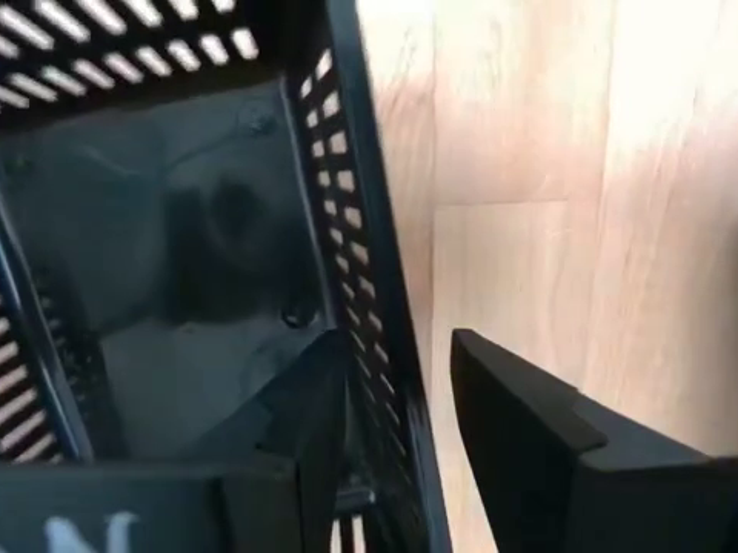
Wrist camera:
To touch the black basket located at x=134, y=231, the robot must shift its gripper 7.0 cm to the left, 1.9 cm up and 3.7 cm forward.
